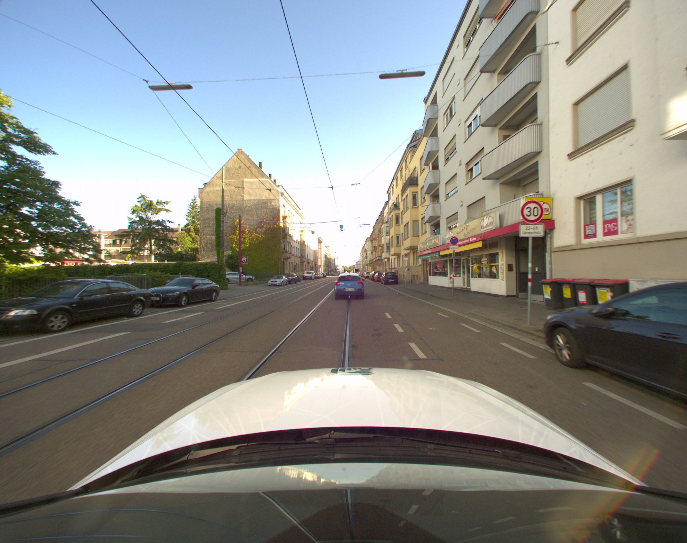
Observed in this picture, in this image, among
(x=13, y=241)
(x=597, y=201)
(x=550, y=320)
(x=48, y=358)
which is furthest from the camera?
(x=13, y=241)

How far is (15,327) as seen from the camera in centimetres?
666

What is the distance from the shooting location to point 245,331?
23.3 feet

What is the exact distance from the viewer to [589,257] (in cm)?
813

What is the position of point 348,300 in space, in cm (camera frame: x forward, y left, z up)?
(1478, -1, -173)

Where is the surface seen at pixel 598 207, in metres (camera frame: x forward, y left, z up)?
(8.06, -7.83, 1.92)

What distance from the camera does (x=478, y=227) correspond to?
13.1 metres

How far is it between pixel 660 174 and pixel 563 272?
373 centimetres

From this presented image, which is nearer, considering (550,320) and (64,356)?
(550,320)

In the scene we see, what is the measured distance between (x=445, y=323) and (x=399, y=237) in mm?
32530

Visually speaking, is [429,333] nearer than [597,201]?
Yes

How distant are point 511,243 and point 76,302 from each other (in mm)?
17102

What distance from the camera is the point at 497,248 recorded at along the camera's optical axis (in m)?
13.3

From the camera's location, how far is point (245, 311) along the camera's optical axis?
11.2 metres

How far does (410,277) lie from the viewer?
106 ft

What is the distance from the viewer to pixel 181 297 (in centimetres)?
1286

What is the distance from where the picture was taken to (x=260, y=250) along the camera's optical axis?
4576 cm

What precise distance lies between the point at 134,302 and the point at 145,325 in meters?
2.68

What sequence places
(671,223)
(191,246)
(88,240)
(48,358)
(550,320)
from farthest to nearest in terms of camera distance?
1. (191,246)
2. (88,240)
3. (671,223)
4. (48,358)
5. (550,320)

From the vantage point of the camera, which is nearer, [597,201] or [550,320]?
[550,320]

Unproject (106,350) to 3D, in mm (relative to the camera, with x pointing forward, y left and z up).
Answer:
(5449, 5120, -1691)

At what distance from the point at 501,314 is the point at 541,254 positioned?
4507mm

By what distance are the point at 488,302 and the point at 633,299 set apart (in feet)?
29.4
